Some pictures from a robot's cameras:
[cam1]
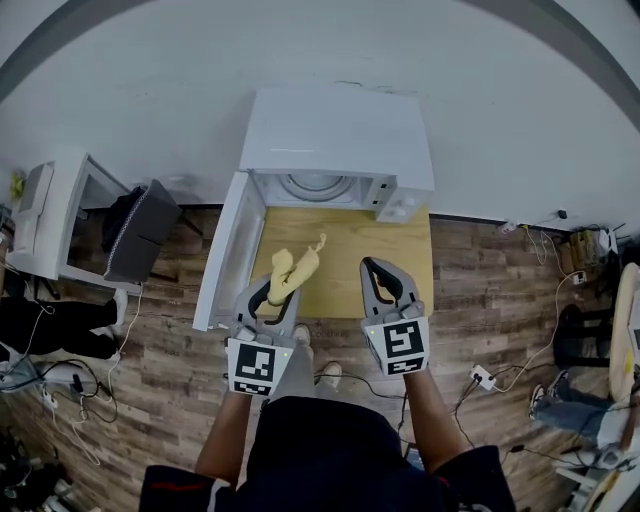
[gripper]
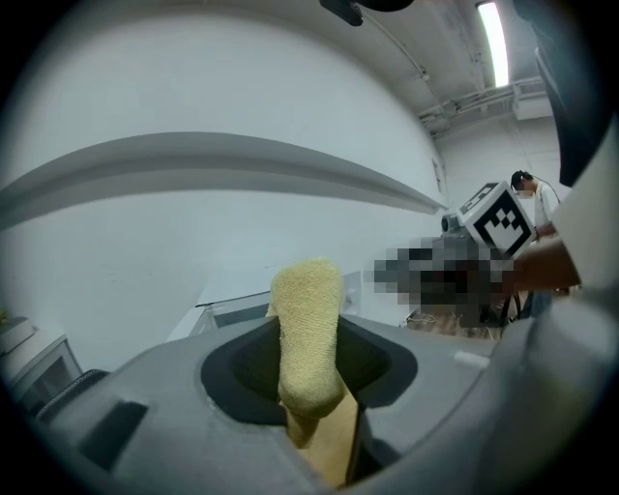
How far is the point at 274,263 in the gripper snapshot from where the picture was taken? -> 645 mm
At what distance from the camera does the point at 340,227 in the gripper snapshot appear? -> 848 mm
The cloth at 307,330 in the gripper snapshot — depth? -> 93 mm
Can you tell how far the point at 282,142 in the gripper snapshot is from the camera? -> 493 mm
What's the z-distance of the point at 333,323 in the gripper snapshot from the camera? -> 96 mm
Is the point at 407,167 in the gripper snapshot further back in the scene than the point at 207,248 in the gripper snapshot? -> yes
